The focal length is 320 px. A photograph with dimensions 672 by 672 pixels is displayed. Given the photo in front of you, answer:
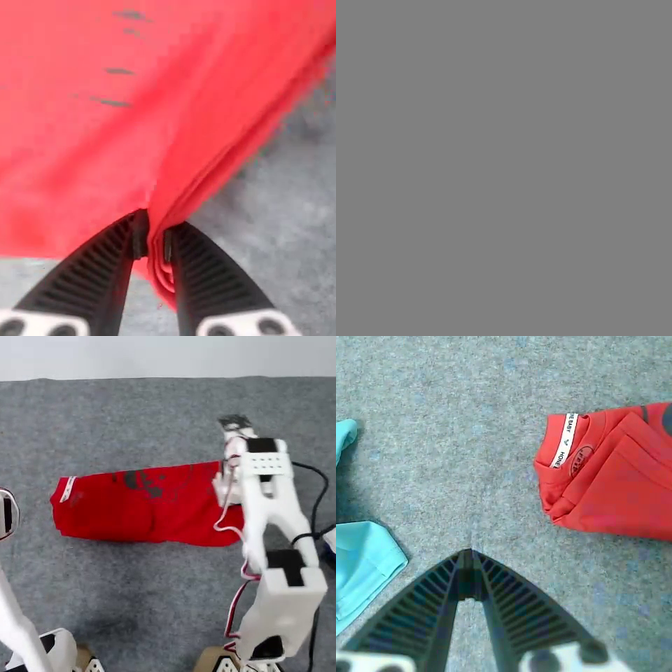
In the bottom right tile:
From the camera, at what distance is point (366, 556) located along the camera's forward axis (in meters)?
0.311

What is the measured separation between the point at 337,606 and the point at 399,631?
0.263 meters

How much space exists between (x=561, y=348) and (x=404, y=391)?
0.170m

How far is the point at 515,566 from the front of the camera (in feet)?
0.975

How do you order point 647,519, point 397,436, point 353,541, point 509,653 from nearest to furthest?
point 509,653, point 647,519, point 353,541, point 397,436

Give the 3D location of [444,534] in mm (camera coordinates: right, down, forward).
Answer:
(-59, 30, 309)

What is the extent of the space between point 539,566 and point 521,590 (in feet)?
0.638

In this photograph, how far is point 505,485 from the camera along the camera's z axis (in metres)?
0.309

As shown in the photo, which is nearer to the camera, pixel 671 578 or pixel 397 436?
pixel 671 578

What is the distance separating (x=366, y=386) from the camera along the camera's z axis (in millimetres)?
344

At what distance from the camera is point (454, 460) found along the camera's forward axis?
320mm

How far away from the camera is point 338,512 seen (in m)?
0.326

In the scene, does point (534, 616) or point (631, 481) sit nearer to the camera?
point (534, 616)

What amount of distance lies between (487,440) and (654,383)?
0.552 feet

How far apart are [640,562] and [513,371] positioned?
0.222m

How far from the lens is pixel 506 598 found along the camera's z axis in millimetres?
101

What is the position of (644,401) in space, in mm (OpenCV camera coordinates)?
(133, -97, 307)

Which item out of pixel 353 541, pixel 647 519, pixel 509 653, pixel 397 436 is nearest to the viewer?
pixel 509 653

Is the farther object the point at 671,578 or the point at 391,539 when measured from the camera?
the point at 391,539

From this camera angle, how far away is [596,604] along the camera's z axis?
28.5 cm

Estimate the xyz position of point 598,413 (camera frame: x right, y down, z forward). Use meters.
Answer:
(0.085, -0.080, 0.287)

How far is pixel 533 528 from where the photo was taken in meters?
0.301

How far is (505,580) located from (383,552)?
0.228 meters
